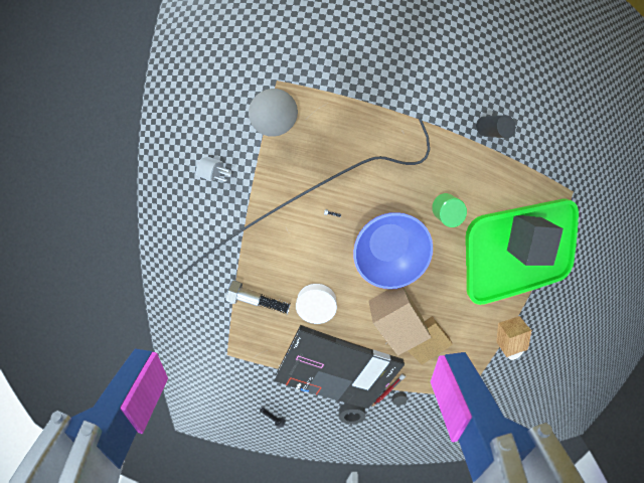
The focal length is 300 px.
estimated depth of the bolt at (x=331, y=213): 381 mm
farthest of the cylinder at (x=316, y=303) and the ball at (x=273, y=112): the cylinder
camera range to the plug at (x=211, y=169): 335 mm
